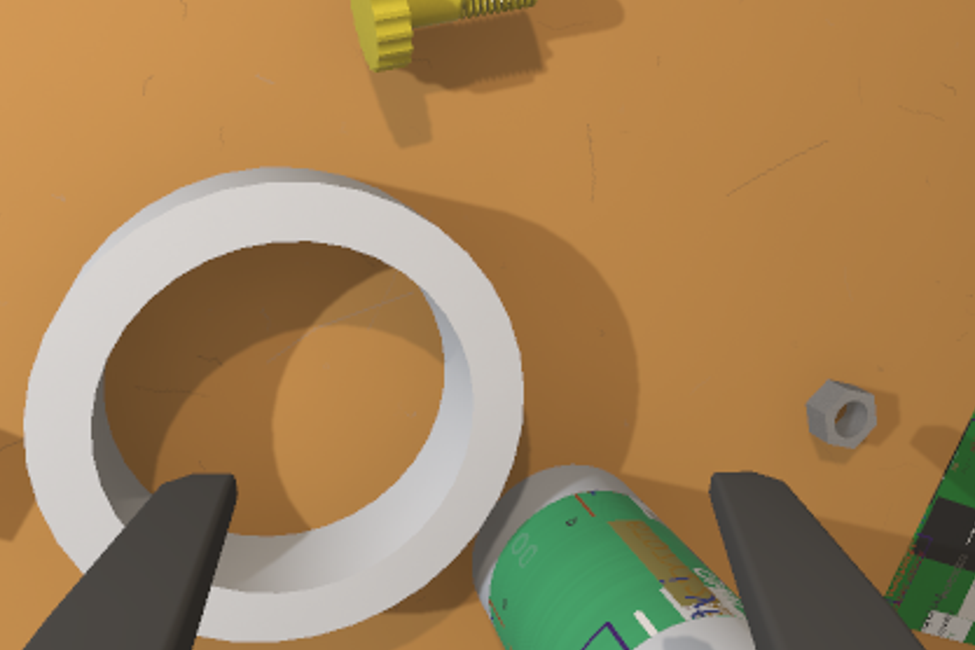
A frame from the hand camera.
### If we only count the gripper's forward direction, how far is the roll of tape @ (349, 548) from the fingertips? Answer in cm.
7.2

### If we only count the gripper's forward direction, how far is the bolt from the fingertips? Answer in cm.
10.8

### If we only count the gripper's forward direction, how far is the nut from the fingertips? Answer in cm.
12.3

